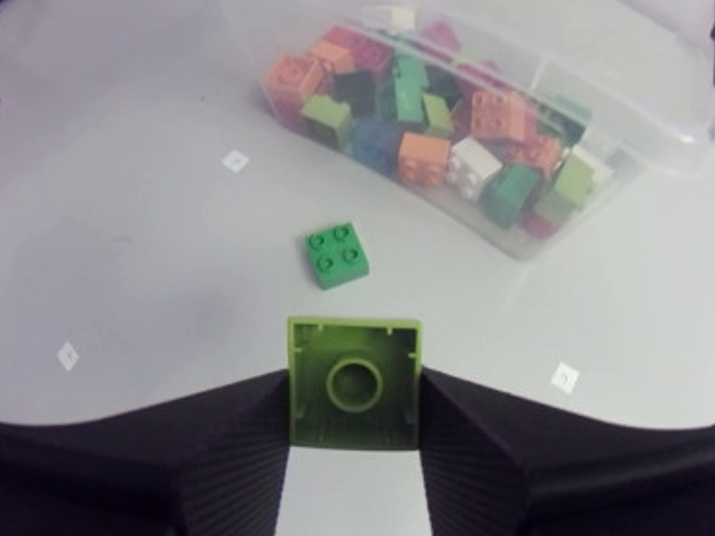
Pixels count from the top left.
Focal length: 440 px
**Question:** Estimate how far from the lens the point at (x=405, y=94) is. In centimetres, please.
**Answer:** 19.9 centimetres

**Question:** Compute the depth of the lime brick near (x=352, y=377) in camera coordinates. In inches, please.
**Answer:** 4.1 inches

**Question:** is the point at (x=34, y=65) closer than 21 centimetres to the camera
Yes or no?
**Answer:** no

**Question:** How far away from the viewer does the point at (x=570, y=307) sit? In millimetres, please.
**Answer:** 270 millimetres

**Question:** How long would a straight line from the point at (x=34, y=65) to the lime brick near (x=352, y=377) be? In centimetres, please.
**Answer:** 59.6 centimetres

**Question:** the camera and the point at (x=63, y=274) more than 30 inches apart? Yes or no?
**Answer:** no

